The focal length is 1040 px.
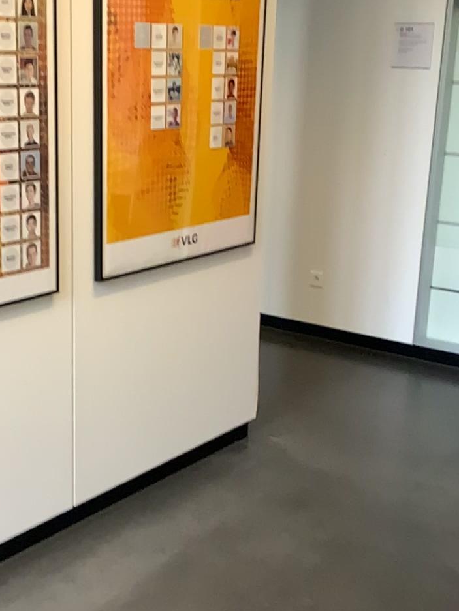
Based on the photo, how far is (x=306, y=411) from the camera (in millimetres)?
4671

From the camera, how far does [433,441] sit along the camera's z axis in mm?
4396

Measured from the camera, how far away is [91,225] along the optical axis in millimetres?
3319

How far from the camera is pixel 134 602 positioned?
302 centimetres

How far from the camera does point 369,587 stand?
3.18 m

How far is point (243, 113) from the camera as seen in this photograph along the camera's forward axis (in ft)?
12.4

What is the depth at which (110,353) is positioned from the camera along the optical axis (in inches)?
139

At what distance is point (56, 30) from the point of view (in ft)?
9.94

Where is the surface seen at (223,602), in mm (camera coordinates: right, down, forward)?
(-18, 876, 3047)

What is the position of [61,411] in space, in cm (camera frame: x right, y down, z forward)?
(-54, 34, 335)

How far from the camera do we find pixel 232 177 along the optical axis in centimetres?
385
